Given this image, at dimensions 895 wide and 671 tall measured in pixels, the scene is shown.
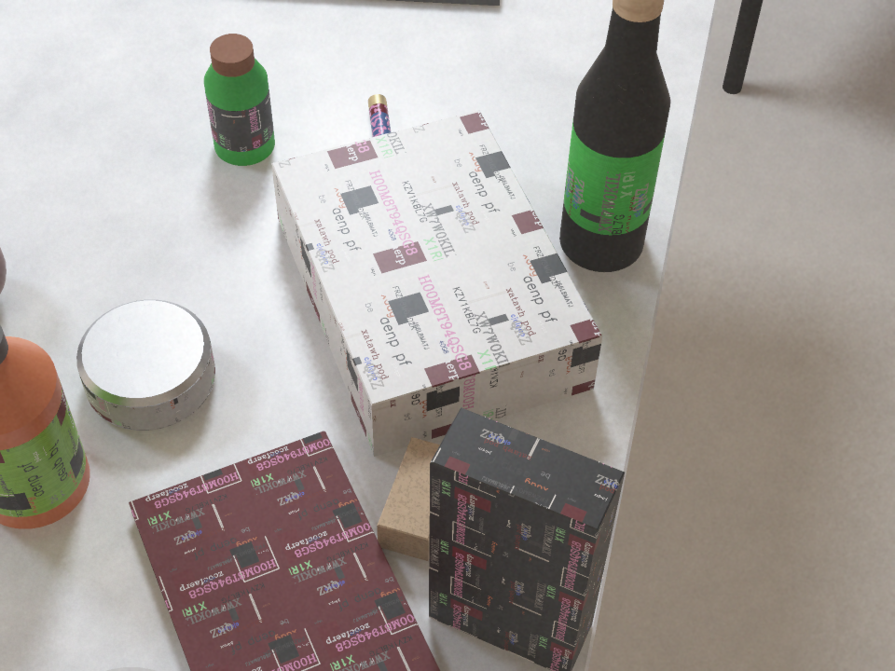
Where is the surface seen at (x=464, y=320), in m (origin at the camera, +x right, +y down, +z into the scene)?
(0.011, -0.010, 0.915)

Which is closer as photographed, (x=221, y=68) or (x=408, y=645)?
(x=408, y=645)

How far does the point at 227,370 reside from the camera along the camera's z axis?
96.2cm

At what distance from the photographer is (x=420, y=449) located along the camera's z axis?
0.895m

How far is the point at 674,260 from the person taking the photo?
6.335ft

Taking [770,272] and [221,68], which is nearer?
[221,68]

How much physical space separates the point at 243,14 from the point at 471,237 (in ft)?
1.115

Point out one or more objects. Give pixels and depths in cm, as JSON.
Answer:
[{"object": "battery", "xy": [378, 115], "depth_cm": 108.5}, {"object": "box", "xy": [409, 504], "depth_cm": 87.2}]

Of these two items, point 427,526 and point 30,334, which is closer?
point 427,526

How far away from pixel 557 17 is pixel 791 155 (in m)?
0.960

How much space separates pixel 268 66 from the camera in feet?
3.723

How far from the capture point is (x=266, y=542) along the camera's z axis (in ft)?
2.863

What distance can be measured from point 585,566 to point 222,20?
0.622 m

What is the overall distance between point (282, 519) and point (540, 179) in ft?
1.106

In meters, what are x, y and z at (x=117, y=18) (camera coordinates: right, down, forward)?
(-0.264, -0.254, 1.166)

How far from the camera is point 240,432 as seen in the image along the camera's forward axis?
3.062ft

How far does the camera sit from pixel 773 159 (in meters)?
2.043

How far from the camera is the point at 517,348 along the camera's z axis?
903mm
